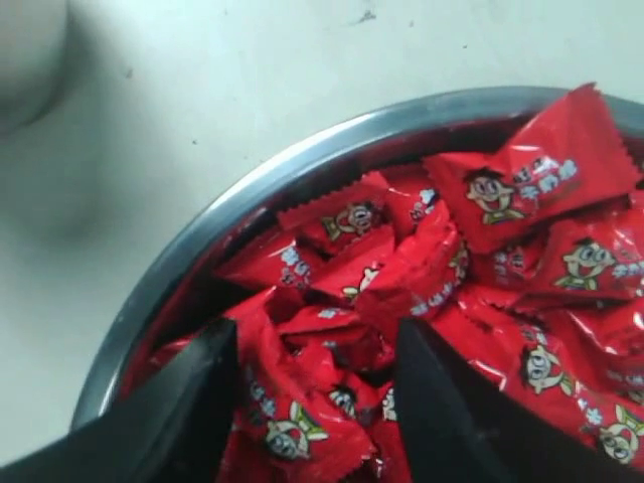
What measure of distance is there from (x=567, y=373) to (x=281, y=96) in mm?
115

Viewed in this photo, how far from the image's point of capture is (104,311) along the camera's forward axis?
16.2 cm

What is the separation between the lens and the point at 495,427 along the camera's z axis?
0.073m

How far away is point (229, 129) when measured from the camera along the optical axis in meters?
0.160

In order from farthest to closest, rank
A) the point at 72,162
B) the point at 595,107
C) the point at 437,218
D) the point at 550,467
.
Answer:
the point at 72,162 → the point at 437,218 → the point at 595,107 → the point at 550,467

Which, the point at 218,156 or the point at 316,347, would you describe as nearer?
the point at 316,347

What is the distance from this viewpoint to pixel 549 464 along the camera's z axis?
6.3 centimetres

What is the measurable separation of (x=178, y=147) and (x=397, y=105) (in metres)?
0.074

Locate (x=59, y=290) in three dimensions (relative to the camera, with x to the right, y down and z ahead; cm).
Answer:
(-8.4, 2.3, 16.1)

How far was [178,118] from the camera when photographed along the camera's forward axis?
6.26 inches

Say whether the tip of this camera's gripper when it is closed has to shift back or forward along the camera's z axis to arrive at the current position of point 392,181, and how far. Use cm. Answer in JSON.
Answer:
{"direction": "forward", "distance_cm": 2.1}

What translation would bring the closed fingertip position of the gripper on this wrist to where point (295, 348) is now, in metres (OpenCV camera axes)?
(-0.006, 0.002, 0.011)

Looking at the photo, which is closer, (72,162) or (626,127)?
(626,127)

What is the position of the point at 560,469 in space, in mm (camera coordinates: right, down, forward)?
(30, 31, 62)

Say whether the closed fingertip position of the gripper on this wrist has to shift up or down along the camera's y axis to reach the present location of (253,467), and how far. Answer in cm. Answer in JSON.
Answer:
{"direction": "down", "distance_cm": 2.7}

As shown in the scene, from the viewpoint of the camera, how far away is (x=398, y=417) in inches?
4.44

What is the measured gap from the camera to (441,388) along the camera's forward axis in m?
0.085

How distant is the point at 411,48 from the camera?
6.30 inches

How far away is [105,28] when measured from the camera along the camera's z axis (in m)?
0.157

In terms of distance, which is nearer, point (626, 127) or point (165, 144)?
point (626, 127)

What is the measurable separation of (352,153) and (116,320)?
7.3 centimetres

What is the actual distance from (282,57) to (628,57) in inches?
4.41

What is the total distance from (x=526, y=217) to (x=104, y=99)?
130 mm

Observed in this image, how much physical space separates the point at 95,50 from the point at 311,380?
0.120 m

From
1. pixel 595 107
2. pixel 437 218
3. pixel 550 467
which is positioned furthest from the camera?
pixel 437 218

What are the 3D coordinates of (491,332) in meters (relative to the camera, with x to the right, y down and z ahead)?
(0.045, 0.030, 0.131)

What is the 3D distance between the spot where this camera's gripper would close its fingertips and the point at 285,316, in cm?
2.0
